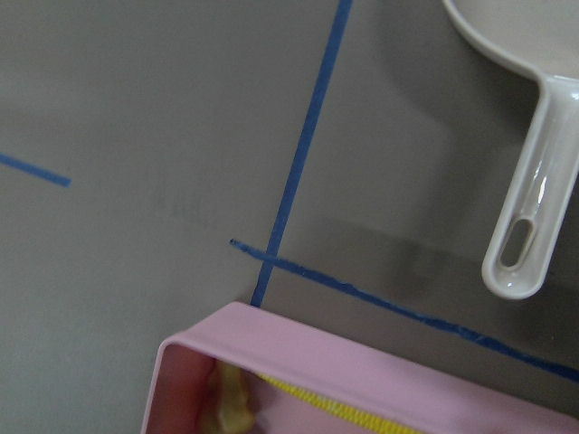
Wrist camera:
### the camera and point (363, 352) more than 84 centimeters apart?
No.

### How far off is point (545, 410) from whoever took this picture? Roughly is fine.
About 32 centimeters.

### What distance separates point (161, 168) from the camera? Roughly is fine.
About 37 centimeters.

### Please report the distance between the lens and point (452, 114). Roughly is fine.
About 31 centimeters.

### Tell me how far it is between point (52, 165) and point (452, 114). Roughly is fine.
About 36 centimeters.

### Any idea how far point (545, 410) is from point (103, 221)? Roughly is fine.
About 41 centimeters.

